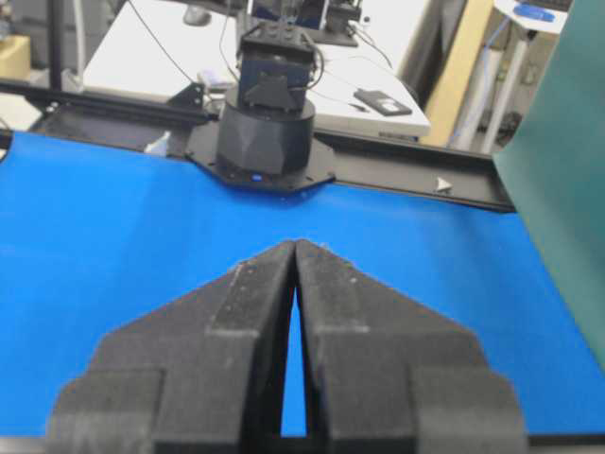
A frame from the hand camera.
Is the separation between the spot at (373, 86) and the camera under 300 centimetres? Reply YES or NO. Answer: YES
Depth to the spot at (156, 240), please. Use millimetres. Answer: 644 millimetres
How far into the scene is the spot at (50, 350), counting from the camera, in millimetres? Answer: 490 millimetres
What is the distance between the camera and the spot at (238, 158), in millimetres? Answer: 743 millimetres
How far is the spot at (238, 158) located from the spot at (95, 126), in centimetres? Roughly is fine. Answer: 25 centimetres
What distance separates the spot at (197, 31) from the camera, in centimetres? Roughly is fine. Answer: 138 centimetres
